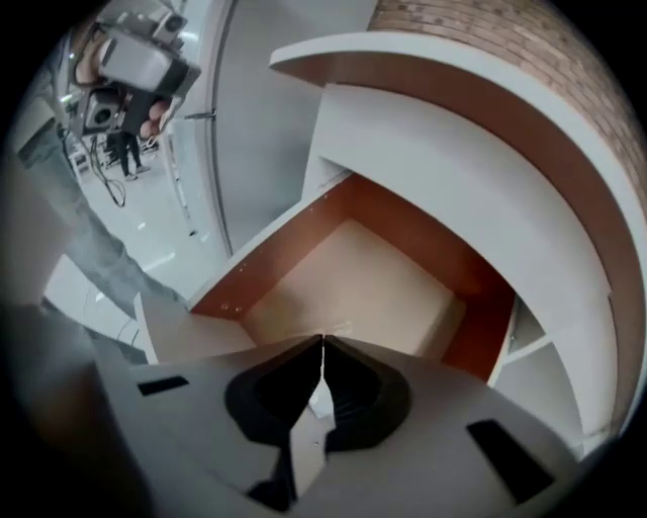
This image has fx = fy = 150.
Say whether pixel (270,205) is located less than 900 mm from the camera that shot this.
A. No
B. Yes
B.

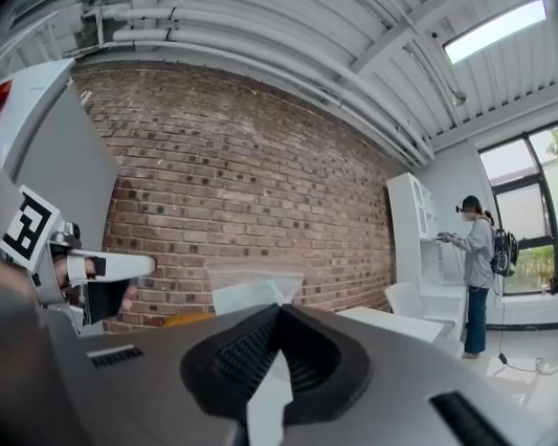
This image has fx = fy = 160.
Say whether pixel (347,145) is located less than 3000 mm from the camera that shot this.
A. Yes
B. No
A.

